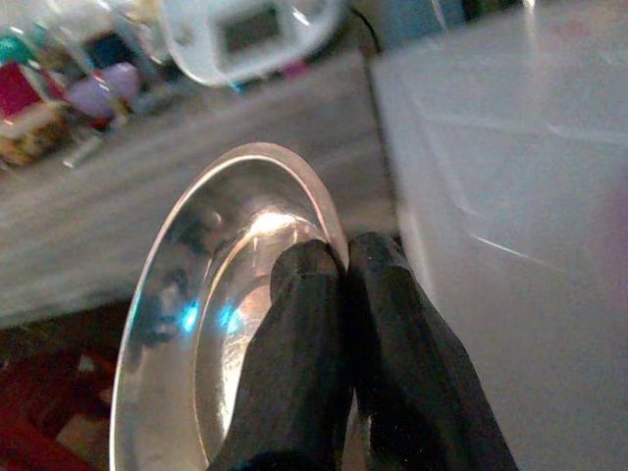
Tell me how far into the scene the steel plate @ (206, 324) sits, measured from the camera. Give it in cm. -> About 18.2 cm from the camera.
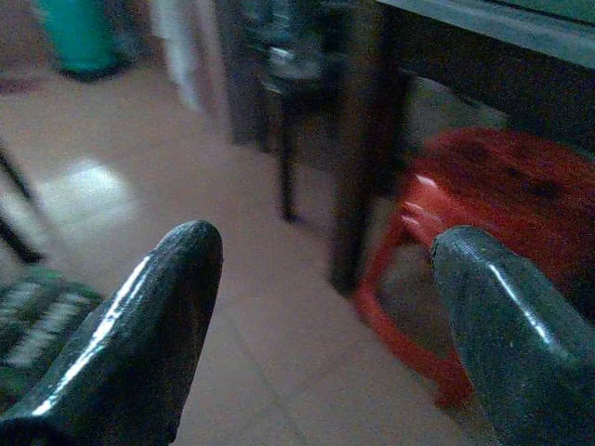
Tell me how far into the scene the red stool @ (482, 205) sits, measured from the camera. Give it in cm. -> About 48.2 cm from the camera.
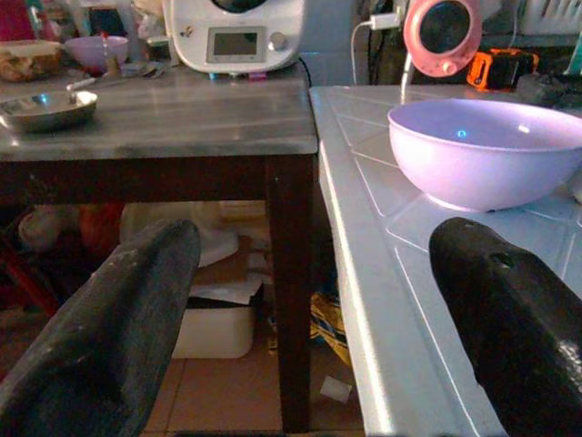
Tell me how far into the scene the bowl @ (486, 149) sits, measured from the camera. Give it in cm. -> About 20.7 cm from the camera.
